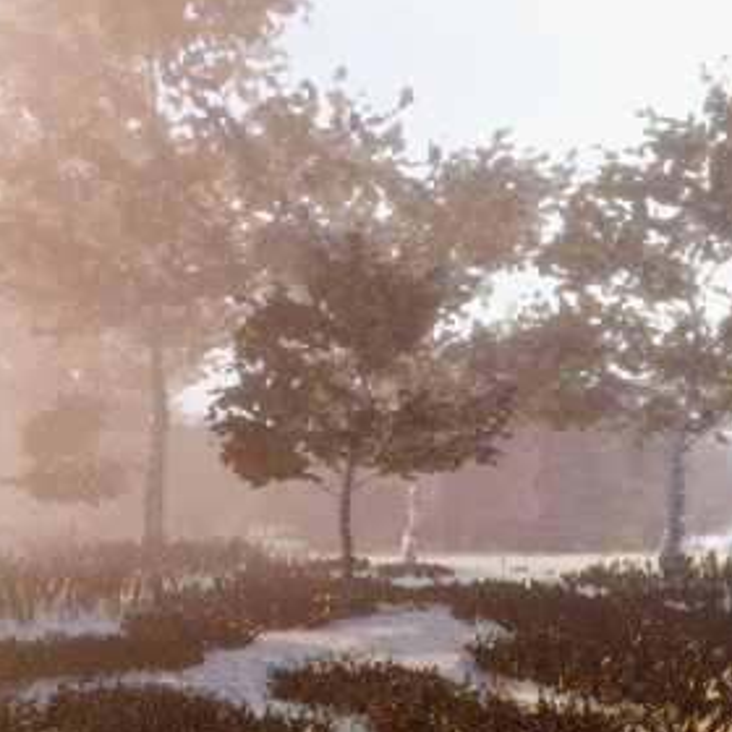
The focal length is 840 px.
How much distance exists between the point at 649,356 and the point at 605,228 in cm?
676

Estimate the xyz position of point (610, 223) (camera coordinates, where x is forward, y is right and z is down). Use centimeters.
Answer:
(3562, 921, -509)

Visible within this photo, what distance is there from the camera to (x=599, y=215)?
35.8 meters

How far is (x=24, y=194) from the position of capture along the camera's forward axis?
3331cm

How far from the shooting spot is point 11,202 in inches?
1257

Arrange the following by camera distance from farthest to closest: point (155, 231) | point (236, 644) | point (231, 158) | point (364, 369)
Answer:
1. point (231, 158)
2. point (155, 231)
3. point (364, 369)
4. point (236, 644)

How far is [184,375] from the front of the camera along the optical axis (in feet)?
210

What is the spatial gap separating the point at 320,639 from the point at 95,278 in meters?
19.6

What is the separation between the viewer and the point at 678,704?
1040cm

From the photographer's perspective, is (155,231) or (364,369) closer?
(364,369)

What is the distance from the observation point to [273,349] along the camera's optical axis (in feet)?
64.6

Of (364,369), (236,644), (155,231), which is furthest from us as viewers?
(155,231)

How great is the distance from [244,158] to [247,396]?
518 inches

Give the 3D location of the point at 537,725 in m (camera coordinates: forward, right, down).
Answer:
(9.76, 2.06, 4.35)

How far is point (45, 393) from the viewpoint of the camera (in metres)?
53.6

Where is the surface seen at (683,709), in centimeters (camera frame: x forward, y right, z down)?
(1086, 415, 454)

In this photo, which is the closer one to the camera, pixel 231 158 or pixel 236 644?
pixel 236 644

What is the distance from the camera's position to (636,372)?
33663 millimetres

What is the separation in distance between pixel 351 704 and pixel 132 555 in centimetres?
2144

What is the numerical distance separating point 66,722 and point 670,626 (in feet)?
39.7

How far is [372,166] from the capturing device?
1496 inches

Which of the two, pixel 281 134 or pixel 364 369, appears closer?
pixel 364 369

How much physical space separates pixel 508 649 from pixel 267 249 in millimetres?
19568
